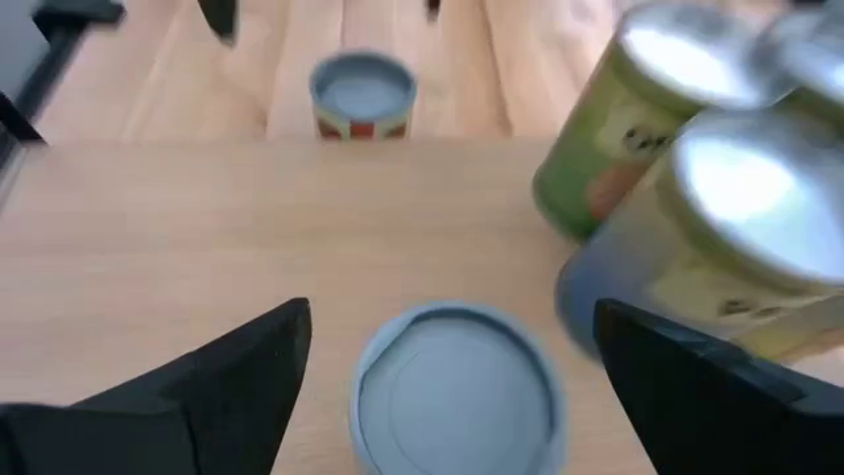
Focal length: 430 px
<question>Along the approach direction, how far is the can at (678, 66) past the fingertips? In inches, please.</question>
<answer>3.2</answer>
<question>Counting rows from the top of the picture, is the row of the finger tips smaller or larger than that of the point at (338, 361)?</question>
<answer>smaller</answer>
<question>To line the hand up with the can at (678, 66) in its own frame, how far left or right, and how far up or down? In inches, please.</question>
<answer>right: 3.6 and up: 2.4</answer>
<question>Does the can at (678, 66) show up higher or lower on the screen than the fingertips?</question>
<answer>higher</answer>
